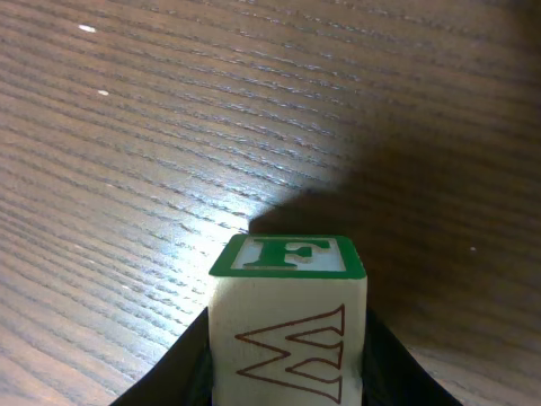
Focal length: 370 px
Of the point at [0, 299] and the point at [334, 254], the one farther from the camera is the point at [0, 299].
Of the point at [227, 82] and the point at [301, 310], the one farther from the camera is the point at [227, 82].
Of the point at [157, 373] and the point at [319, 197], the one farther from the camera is the point at [319, 197].
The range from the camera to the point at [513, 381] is 8.9 cm.
